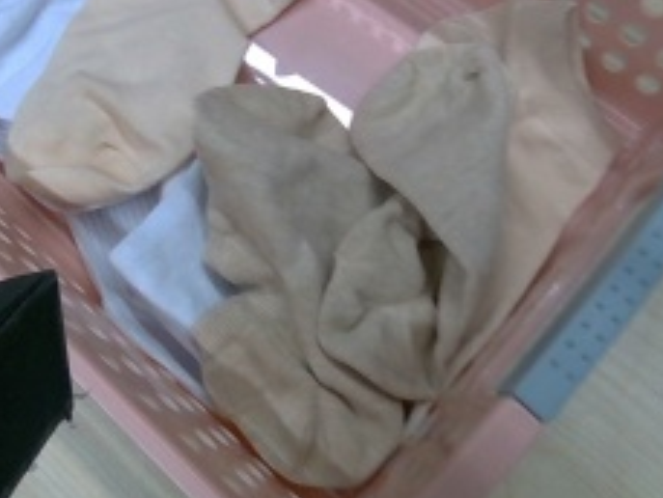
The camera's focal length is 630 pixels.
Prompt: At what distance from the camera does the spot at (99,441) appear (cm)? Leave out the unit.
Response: 22.3

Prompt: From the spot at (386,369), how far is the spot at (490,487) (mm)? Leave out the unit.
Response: 69

